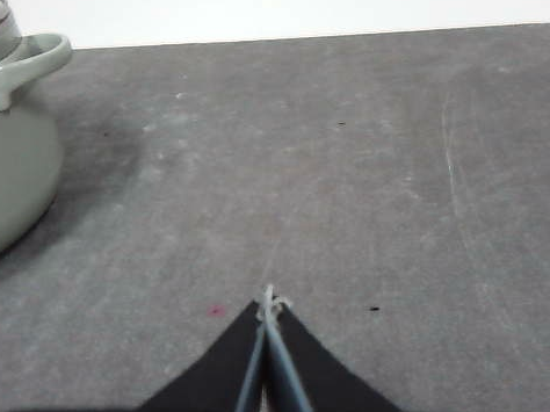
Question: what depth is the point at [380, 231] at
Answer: Around 13.8 inches.

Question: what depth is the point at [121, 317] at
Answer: Around 11.6 inches.

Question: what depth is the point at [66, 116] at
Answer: Around 21.3 inches.

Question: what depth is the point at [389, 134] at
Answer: Around 18.5 inches.

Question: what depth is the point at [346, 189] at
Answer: Around 15.6 inches.

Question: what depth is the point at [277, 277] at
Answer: Around 12.4 inches.

